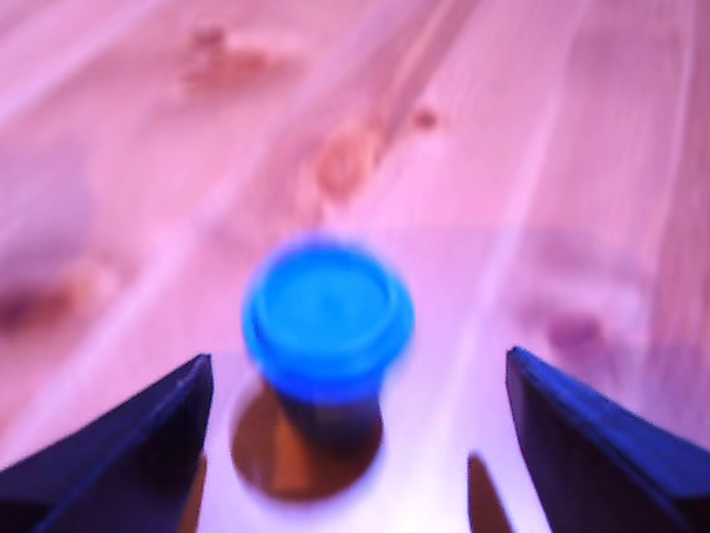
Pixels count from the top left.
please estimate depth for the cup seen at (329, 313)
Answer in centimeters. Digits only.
13
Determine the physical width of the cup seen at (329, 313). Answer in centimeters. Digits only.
3
